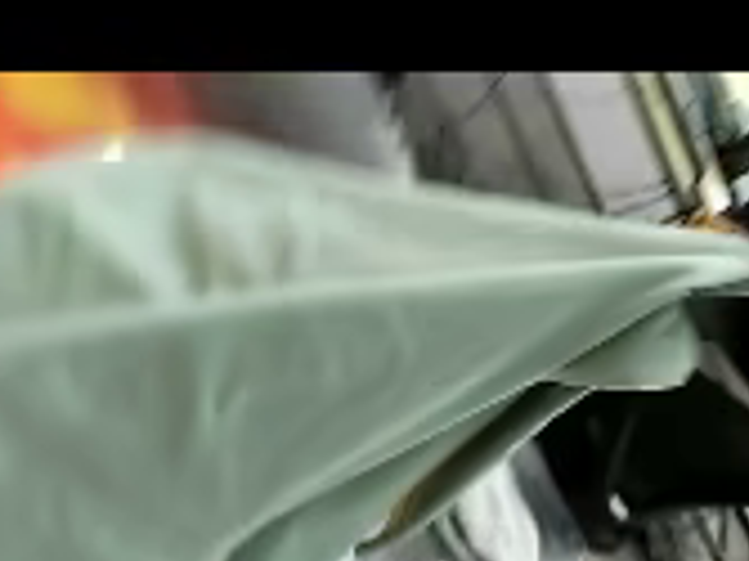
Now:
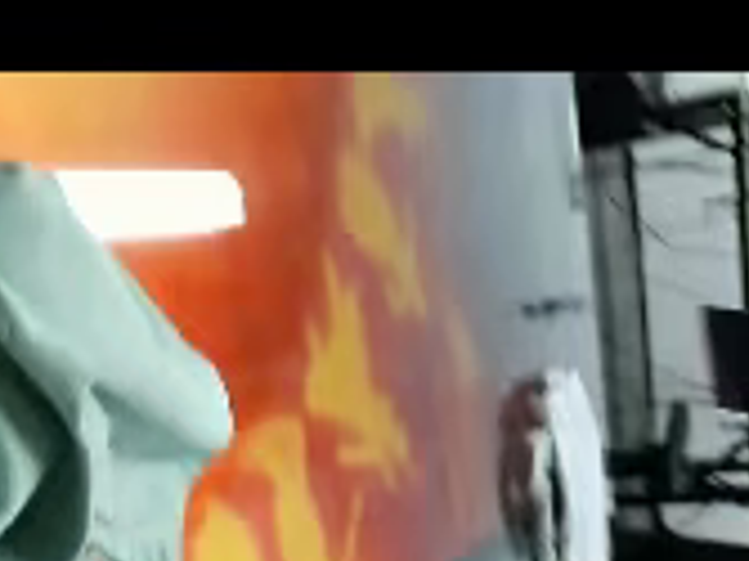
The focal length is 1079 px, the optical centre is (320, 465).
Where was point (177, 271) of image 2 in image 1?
out of view
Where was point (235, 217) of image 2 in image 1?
out of view
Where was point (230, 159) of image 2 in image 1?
out of view
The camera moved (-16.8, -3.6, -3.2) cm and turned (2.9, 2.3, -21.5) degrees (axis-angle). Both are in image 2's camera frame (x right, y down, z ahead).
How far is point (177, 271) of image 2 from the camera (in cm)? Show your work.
Same point in image 1: out of view, so can't triangulate
Depth by eye ~ 50.5 cm
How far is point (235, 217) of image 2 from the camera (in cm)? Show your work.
Same point in image 1: out of view, so can't triangulate
Depth by eye ~ 55.0 cm
